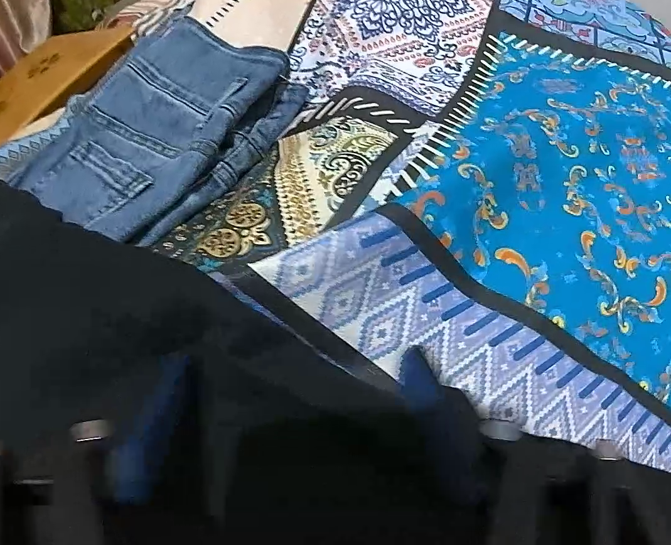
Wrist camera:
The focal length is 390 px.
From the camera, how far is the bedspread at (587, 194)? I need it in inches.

The estimated depth of the bedspread at (587, 194) from the camera is 6.0 inches.

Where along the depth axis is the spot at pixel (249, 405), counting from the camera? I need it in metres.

The spot at pixel (249, 405) appears at a camera distance of 0.092 metres.

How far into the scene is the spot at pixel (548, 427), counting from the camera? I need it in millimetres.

The depth of the spot at pixel (548, 427) is 103 millimetres.

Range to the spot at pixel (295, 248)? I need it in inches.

The camera is separated from the spot at pixel (295, 248) by 4.6 inches.

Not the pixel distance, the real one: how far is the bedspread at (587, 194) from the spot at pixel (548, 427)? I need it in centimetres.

The direct distance between the bedspread at (587, 194) and the spot at pixel (548, 427) works out to 10.9 centimetres.

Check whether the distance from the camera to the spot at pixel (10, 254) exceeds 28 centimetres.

no

